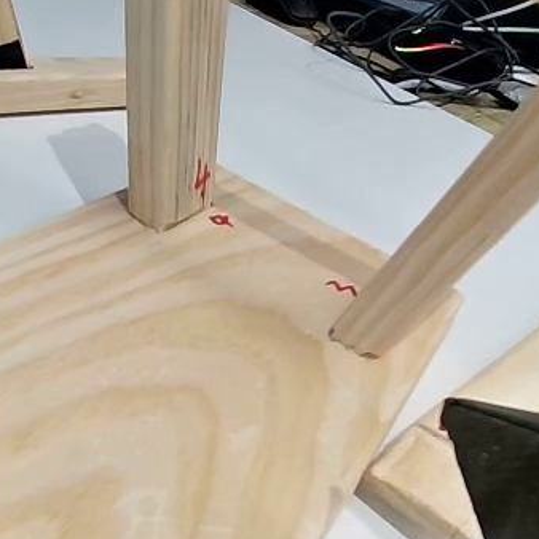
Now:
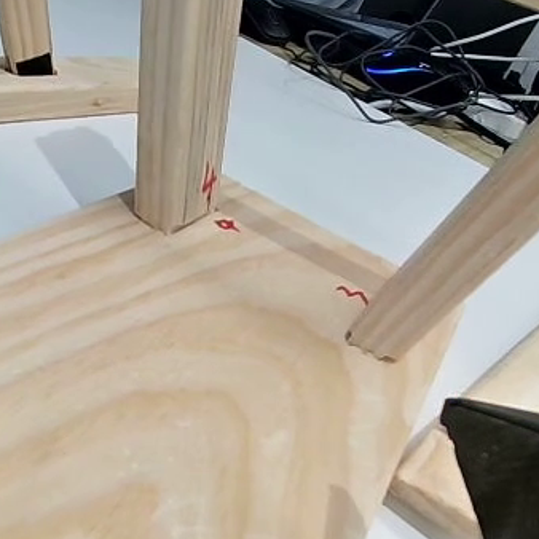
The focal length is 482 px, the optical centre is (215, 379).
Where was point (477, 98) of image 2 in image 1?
[512, 73]
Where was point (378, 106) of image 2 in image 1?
[405, 86]
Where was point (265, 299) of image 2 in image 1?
[251, 294]
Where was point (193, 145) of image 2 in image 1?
[183, 144]
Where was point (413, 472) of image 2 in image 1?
[386, 469]
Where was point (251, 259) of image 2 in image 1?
[242, 254]
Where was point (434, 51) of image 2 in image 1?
[466, 26]
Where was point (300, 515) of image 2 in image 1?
[259, 508]
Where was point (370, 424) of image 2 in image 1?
[343, 420]
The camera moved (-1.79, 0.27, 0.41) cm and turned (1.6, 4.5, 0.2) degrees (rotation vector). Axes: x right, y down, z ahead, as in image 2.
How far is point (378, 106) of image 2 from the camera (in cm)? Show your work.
Match in image 1: (405, 86)
Lens distortion: small
With the camera's turn undone = (405, 86) rotated by (-1.6, -4.5, -0.2) degrees = (359, 111)
Disparity in x = 359 - 378 = -19 px
Pixels from centre = 359 - 215 = 144 px
Depth = (focal length × move right - pixels from centre × move ahead) / disparity = (482 × (-1.79) - 144 × 0.41) / (-19) = (-862.78 - 59.04) / (-19) = -921.82 / (-19) = 48.5 cm
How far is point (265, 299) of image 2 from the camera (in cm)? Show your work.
Match in image 1: (251, 294)
Lens distortion: small
With the camera's turn undone = (251, 294) rotated by (-1.6, -4.5, -0.2) degrees = (213, 308)
Disparity in x = 213 - 265 = -52 px
Pixels from centre = 213 - 215 = -2 px
Depth = (focal length × move right - pixels from centre × move ahead) / disparity = (482 × (-1.79) - (-2) × 0.41) / (-52) = (-862.78 - (-0.82)) / (-52) = -861.96 / (-52) = 16.6 cm
